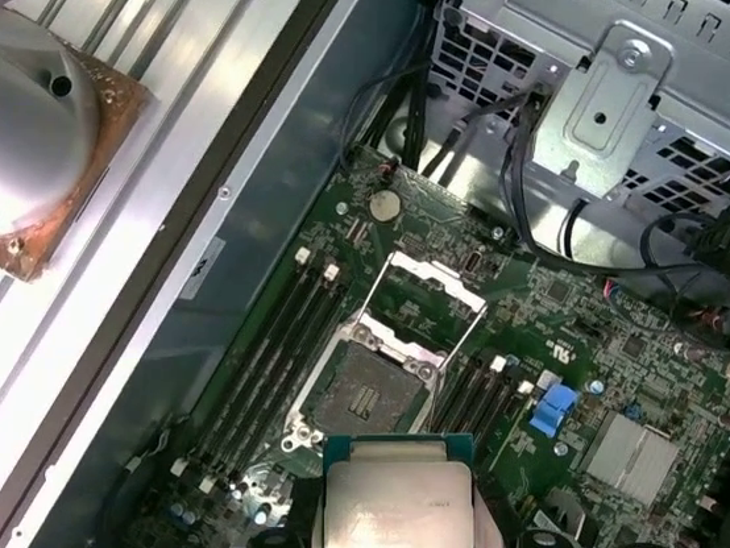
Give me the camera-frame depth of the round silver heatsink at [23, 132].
About 30.2cm from the camera.

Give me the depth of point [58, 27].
About 37.8cm from the camera.

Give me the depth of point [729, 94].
About 25.9cm from the camera.

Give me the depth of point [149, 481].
About 31.7cm from the camera.

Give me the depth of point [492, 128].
About 35.6cm from the camera.

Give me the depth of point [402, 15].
About 30.2cm from the camera.

